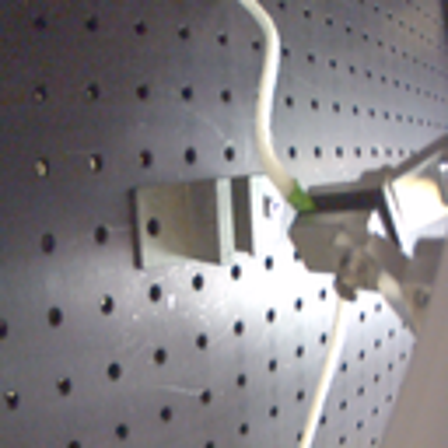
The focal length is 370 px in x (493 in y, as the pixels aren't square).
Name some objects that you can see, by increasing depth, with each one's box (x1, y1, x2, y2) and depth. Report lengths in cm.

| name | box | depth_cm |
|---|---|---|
| metal bracket | [231, 175, 294, 256] | 18.1 |
| metal bracket | [133, 178, 234, 270] | 18.3 |

